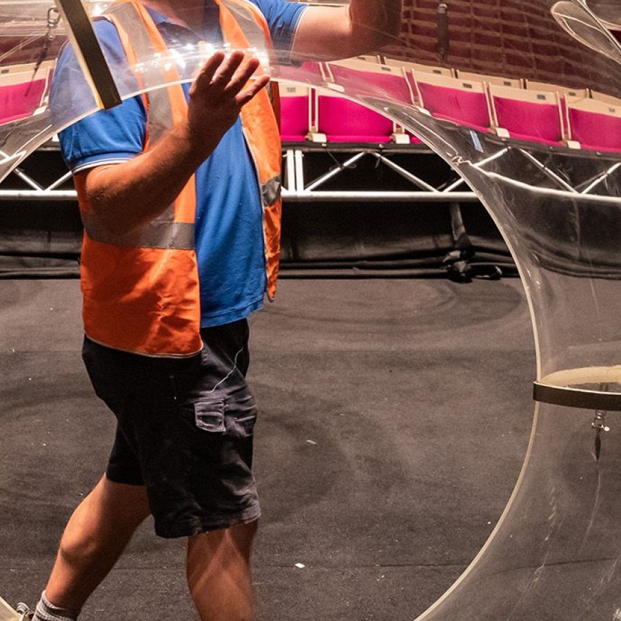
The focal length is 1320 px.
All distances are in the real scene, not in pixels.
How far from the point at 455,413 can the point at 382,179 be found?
3.00m

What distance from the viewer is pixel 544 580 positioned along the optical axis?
2020mm

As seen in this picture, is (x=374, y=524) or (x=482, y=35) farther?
(x=374, y=524)

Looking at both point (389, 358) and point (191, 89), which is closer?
point (191, 89)

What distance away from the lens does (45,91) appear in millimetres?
1734

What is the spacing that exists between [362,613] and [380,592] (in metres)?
0.13

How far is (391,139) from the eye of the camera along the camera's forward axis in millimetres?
7044

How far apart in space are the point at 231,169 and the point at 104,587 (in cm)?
130

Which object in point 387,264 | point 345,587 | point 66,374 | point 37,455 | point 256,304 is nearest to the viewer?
point 256,304

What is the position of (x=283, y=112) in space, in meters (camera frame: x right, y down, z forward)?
(-0.15, -1.09, 7.25)

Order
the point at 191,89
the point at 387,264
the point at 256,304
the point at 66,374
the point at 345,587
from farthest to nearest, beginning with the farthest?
the point at 387,264
the point at 66,374
the point at 345,587
the point at 256,304
the point at 191,89

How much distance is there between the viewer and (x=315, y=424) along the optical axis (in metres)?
4.29

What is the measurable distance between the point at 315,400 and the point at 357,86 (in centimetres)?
267

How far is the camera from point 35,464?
387cm

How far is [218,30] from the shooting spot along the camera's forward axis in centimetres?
177

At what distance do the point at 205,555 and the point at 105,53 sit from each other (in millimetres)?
950

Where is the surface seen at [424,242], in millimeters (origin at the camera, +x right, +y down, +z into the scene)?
(582, -355, 6948)

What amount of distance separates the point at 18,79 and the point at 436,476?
7.85 ft

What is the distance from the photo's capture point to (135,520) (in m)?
2.39

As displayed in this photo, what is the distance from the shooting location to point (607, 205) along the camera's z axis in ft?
6.19

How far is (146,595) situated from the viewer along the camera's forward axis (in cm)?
301

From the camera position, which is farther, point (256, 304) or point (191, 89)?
point (256, 304)

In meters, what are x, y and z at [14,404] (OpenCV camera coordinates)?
(-1.01, 0.32, 4.45)
